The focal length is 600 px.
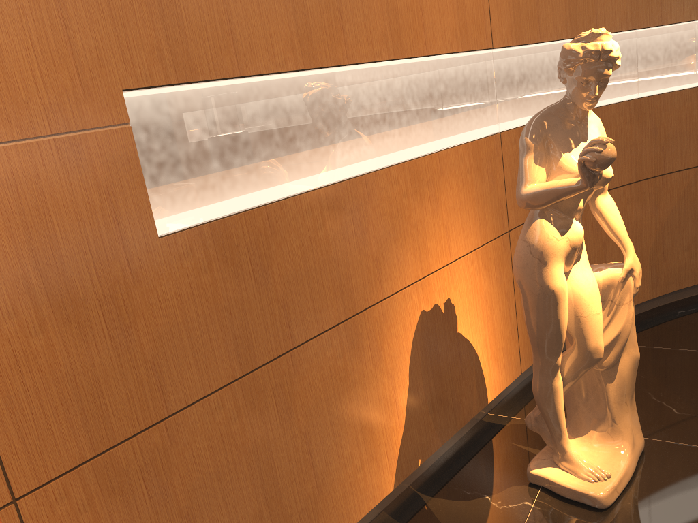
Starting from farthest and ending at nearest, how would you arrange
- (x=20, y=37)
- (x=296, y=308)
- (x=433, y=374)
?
(x=433, y=374)
(x=296, y=308)
(x=20, y=37)

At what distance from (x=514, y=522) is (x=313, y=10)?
6.90ft

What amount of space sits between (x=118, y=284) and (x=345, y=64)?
1.14 m

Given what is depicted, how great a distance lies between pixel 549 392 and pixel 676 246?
2231 millimetres

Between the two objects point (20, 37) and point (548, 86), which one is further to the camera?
point (548, 86)

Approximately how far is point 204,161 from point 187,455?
2.90ft

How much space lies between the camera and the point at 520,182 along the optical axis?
222 centimetres

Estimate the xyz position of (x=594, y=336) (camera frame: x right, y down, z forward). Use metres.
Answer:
(0.98, 0.30, 2.41)

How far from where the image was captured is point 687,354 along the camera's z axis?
11.5ft

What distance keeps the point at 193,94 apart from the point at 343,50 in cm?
67

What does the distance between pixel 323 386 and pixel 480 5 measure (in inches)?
74.6

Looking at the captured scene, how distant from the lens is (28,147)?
144 cm

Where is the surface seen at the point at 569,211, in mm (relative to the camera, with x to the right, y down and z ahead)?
(827, -188, 2267)

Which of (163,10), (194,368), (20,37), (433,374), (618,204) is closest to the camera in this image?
(20,37)

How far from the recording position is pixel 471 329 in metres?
2.96

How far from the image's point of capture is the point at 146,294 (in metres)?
1.69

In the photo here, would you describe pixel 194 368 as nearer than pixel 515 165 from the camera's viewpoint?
Yes

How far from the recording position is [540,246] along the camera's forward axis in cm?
225

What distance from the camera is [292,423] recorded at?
2127 mm

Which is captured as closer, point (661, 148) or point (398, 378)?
point (398, 378)

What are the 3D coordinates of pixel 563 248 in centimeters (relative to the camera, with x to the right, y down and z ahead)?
(80, -5, 226)

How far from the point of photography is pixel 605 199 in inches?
95.4

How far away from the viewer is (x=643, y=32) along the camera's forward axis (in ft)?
12.0
